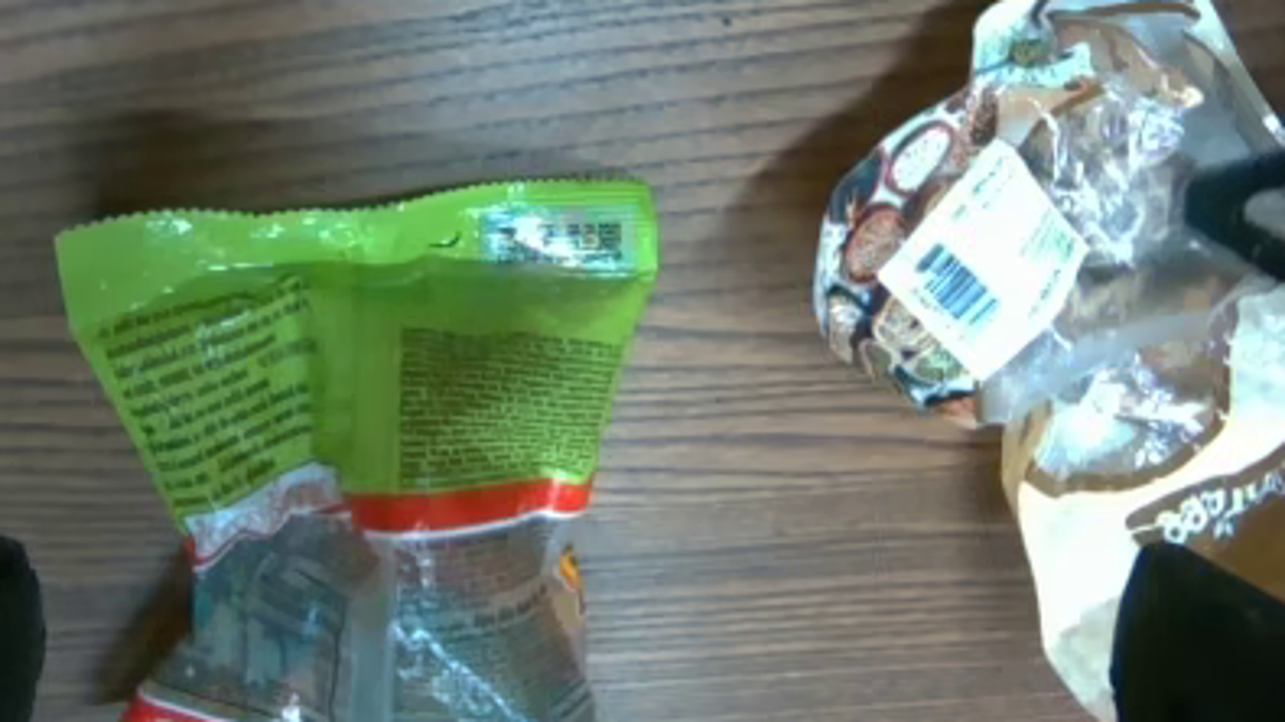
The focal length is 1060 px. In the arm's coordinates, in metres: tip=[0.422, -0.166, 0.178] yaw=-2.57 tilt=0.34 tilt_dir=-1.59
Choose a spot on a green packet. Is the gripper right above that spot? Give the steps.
Green packet: at (359, 356)
Spot straight below the gripper: (426, 241)
Gap right in the picture ≈ -0.017 m
Gap up in the picture ≈ -0.024 m
Picture right, in the arm's axes = (cos(yaw), sin(yaw)) = (cos(-2.57), sin(-2.57)) = (-0.841, -0.541)
Picture up, in the arm's axes = (-sin(yaw), cos(yaw)) = (0.541, -0.841)
Move = gap right * picture right + gap up * picture up = -0.017 * (-0.841, -0.541) + (-0.024) * (0.541, -0.841) = (0.001, 0.029) m
Target = tip + move = (0.422, -0.166) + (0.001, 0.029) = (0.423, -0.137) m
Distance to move = sqrt(0.001^2 + 0.029^2) = 0.029 m
Lined up (within 0.02 m)? 0.029 >= 0.02, so no
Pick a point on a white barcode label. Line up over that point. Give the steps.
White barcode label: at (984, 271)
Spot straight below the gripper: (426, 241)
Gap right in the picture ≈ 0.129 m
Gap up in the picture ≈ -0.003 m
Picture right, in the arm's axes = (cos(yaw), sin(yaw)) = (cos(-2.57), sin(-2.57)) = (-0.841, -0.541)
Picture up, in the arm's axes = (-sin(yaw), cos(yaw)) = (0.541, -0.841)
Move = gap right * picture right + gap up * picture up = 0.129 * (-0.841, -0.541) + (-0.003) * (0.541, -0.841) = (-0.110, -0.067) m
Target = tip + move = (0.422, -0.166) + (-0.110, -0.067) = (0.312, -0.233) m
Distance to move = sqrt((-0.110)^2 + (-0.067)^2) = 0.129 m
Lined up before the move (within 0.02 m)? 0.129 >= 0.02, so no
